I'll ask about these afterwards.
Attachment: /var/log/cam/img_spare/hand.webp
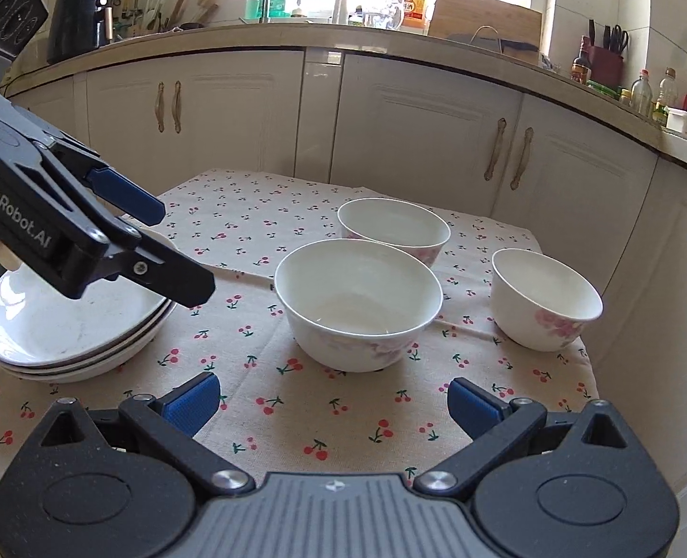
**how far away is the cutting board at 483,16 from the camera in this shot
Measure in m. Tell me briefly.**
It's roughly 0.824 meters from the lens.

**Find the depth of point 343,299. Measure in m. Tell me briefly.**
About 0.285 meters.

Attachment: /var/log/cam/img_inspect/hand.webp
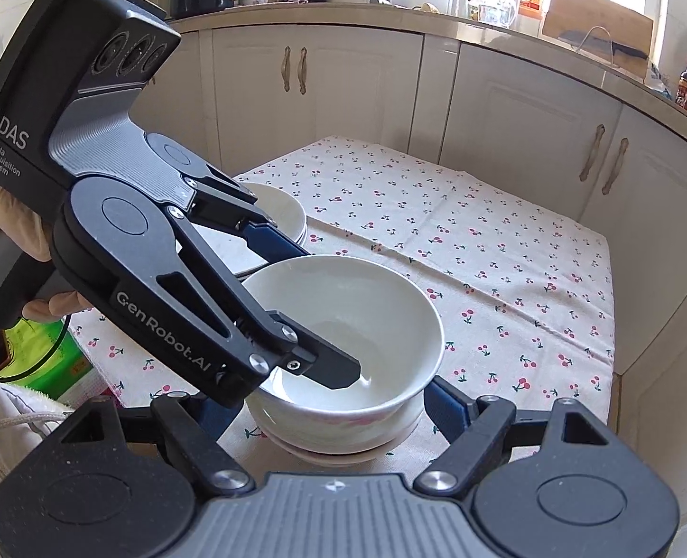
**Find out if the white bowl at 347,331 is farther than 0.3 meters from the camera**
no

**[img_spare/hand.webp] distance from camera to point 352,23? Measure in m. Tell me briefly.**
Estimated at 0.919 meters.

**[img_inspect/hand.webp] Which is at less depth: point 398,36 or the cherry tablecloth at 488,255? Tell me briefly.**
Should be the cherry tablecloth at 488,255.

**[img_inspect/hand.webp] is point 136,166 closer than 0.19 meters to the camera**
yes

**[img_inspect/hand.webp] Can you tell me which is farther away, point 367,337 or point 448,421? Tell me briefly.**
That's point 367,337.

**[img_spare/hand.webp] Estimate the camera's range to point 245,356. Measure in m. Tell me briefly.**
0.236 meters or so.

